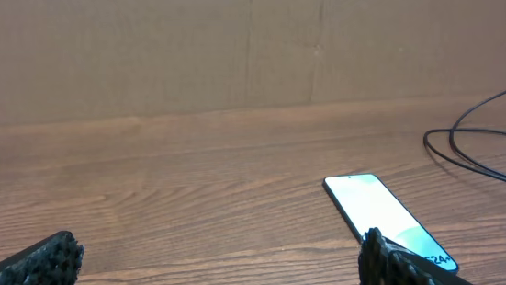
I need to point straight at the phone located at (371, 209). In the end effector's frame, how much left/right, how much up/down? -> right: 175 mm / down: 154 mm
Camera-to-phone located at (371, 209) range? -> around 352 mm
